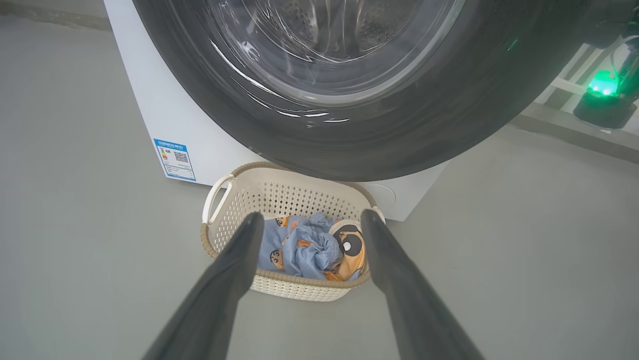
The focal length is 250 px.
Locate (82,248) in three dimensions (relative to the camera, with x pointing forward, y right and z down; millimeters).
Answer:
(422, -423, 129)

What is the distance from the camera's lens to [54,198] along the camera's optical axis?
0.473m

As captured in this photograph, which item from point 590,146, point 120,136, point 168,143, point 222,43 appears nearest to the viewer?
point 222,43

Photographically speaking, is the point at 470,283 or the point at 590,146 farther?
the point at 590,146

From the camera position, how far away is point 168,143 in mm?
465

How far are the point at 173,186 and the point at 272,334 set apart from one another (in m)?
0.375

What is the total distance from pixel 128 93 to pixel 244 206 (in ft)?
1.984

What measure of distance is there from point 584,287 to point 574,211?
1.035 feet

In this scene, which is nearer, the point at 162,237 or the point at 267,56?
the point at 267,56

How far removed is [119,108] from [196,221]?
1.582 ft

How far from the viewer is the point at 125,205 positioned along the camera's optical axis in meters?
0.495

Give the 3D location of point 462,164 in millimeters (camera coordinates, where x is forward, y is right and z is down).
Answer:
(831, 482, -40)

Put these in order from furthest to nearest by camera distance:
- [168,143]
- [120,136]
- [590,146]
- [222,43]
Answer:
[590,146] → [120,136] → [168,143] → [222,43]

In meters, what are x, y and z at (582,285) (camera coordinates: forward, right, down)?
(0.569, 0.644, 0.266)

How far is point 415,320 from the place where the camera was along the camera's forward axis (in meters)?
0.064

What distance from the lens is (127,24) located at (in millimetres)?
319

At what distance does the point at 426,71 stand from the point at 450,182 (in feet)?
1.753

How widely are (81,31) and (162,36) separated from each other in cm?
113.7

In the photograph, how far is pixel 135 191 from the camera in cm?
52.0

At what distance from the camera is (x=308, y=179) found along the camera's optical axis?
0.490 meters

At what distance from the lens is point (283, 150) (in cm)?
39.6

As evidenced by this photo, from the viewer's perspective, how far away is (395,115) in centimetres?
34.4

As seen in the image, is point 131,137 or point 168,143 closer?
point 168,143
